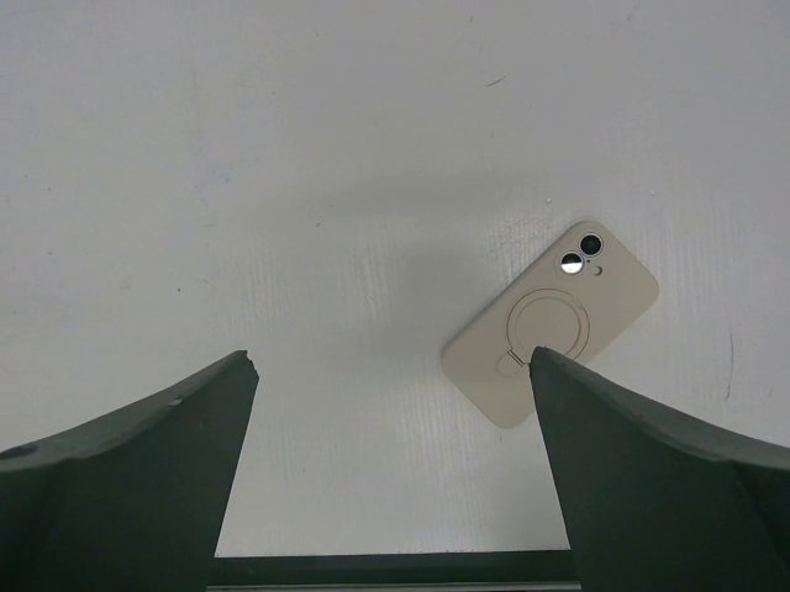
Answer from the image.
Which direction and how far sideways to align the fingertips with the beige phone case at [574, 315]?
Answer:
Right: 124mm
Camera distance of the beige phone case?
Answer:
332mm
